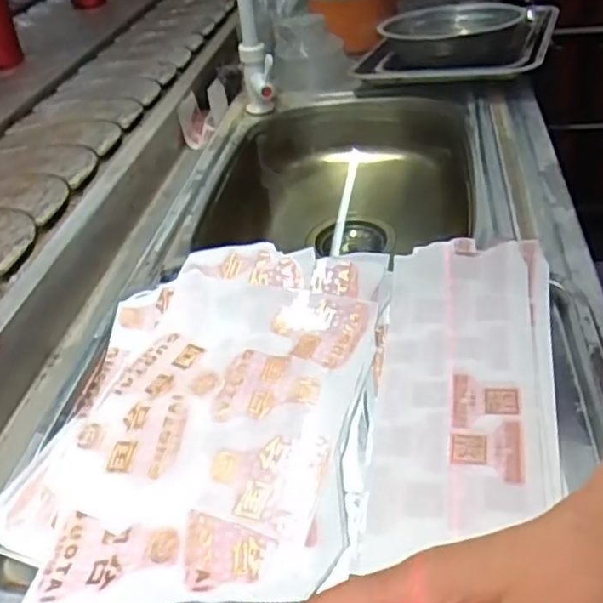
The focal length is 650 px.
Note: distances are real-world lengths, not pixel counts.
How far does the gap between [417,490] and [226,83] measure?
0.695 m

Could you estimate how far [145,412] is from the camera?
0.476 metres

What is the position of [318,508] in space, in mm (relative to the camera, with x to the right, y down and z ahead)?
(11, 124, 400)

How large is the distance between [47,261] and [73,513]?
0.259 m

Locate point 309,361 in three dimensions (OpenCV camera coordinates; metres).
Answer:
(0.006, 0.045, 0.497)

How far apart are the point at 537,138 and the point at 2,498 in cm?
63.9

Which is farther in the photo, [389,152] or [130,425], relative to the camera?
[389,152]

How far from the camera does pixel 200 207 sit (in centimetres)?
71.8

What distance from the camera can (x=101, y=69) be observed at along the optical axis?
1.036 m

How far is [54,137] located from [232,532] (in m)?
0.638

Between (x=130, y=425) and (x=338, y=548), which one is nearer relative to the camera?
(x=338, y=548)

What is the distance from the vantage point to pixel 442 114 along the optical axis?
0.872 m

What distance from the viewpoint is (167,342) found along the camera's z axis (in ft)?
1.740

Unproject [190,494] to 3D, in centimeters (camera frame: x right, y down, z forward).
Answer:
(-6.9, 12.0, 41.8)

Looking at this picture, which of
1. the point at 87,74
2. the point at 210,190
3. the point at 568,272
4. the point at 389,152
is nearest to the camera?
the point at 568,272

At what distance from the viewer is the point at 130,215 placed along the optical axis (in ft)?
2.446

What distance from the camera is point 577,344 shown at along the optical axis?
1.508 feet

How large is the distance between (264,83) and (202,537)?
611 mm

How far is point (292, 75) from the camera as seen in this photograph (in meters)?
0.943

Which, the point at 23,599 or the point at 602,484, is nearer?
the point at 602,484

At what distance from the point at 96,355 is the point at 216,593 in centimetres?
23.1

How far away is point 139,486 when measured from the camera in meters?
0.429

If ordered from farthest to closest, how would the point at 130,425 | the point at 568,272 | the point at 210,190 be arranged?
the point at 210,190 → the point at 568,272 → the point at 130,425
